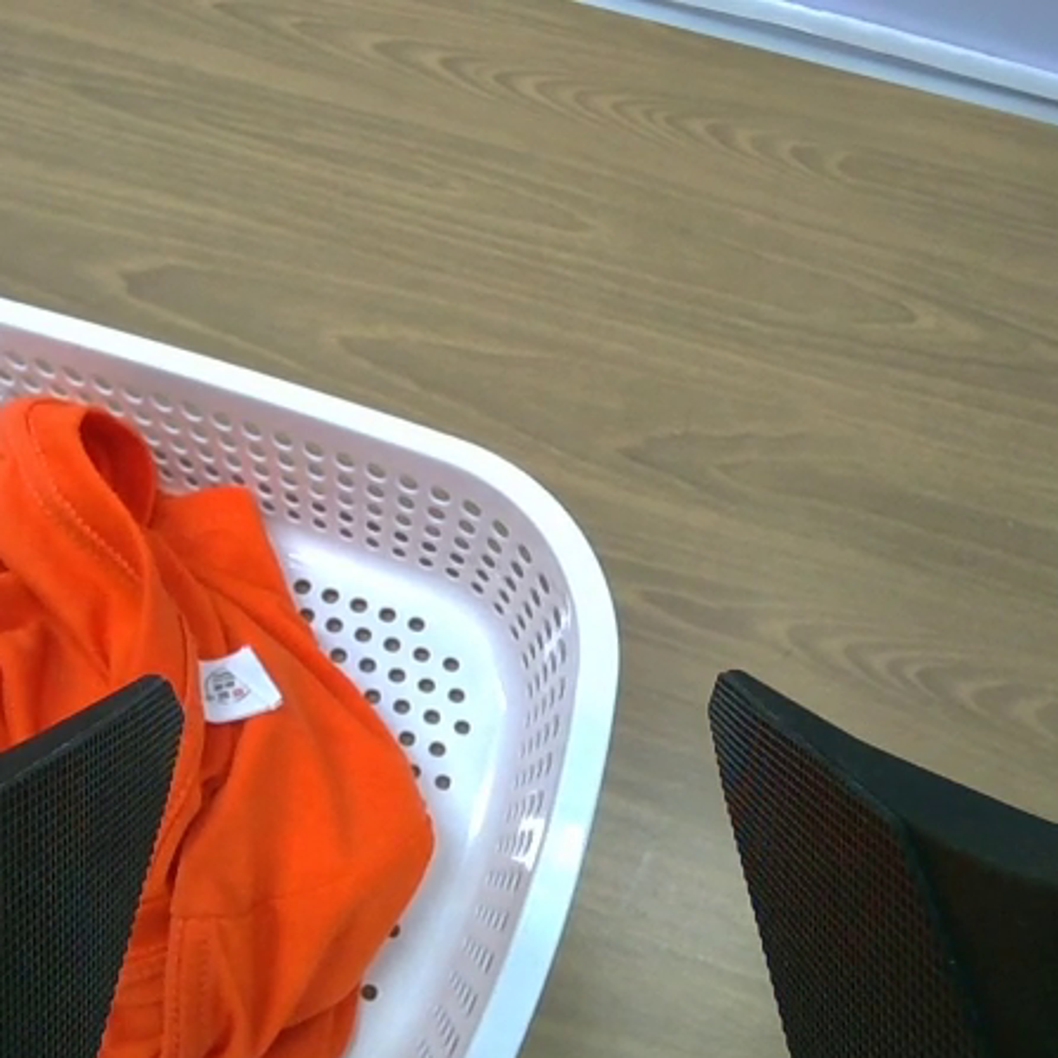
To push the fabric @ (34, 578) off the farther of the photo's left and right edges, which side of it do I poke, right or left?
left

To get the small white label @ (240, 692) out of the picture by the shortest sideways route, do I slide it left or right?
left

